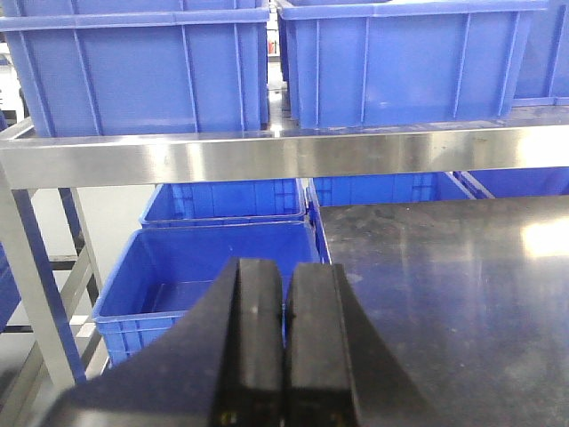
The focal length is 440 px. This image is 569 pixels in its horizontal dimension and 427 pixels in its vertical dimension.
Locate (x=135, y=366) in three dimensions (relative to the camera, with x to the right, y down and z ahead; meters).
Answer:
(-0.021, 0.027, 0.068)

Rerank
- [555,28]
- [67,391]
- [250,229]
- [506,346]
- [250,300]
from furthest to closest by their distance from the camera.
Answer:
1. [250,229]
2. [555,28]
3. [506,346]
4. [250,300]
5. [67,391]

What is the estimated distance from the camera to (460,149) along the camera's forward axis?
0.586 meters

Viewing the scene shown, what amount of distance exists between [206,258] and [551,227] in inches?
29.66

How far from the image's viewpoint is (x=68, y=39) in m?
0.559

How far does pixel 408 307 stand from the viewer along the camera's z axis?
423mm

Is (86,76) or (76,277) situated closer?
(86,76)

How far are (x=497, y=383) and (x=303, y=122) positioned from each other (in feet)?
1.327

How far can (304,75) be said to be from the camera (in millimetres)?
605

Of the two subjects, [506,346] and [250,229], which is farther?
[250,229]

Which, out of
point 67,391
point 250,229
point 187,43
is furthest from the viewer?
point 250,229

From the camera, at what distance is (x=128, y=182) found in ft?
1.945

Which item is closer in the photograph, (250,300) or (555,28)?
(250,300)

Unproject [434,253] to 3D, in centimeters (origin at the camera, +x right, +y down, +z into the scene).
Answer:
(18.2, 6.9, 50.0)

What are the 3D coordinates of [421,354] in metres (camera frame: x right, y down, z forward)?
(0.124, 0.135, 0.370)

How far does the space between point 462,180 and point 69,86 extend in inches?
39.07

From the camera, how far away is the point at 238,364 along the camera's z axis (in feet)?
0.271

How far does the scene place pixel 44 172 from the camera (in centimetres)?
58.2

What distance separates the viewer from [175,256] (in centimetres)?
107.8

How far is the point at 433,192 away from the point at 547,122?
2.450 feet

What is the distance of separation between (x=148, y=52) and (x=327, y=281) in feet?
1.768

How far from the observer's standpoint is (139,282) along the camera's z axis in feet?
3.281

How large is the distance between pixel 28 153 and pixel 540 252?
628 millimetres
